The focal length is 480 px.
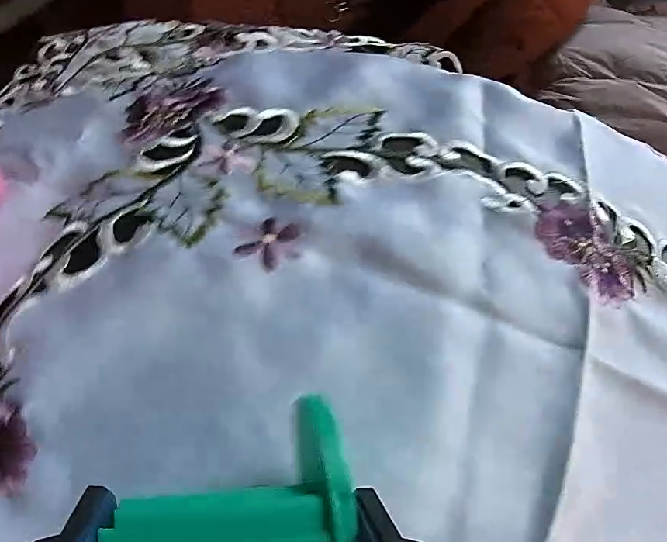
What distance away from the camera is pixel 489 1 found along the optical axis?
0.428 metres

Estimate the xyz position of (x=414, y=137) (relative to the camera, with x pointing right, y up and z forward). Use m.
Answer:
(0.045, 0.071, 0.246)

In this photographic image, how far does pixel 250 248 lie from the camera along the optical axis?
188 mm

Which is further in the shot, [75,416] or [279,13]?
[279,13]

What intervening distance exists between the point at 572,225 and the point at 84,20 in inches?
29.46

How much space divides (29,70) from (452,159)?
0.325 metres

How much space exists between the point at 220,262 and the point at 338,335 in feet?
0.180

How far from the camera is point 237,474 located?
13.3 centimetres

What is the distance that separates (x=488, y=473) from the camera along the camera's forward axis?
141mm

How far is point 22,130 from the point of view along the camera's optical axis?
0.256 meters

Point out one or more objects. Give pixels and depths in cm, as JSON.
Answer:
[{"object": "white embroidered tablecloth", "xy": [388, 309], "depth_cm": 17.6}]

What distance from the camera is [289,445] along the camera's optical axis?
14.1 centimetres

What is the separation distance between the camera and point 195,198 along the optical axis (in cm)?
20.5

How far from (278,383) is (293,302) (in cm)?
3.3

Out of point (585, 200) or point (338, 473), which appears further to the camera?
point (585, 200)

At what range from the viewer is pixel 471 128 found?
0.843ft

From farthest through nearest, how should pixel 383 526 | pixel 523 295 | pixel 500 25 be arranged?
1. pixel 500 25
2. pixel 523 295
3. pixel 383 526

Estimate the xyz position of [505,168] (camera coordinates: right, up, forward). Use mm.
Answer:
(91, 56, 237)
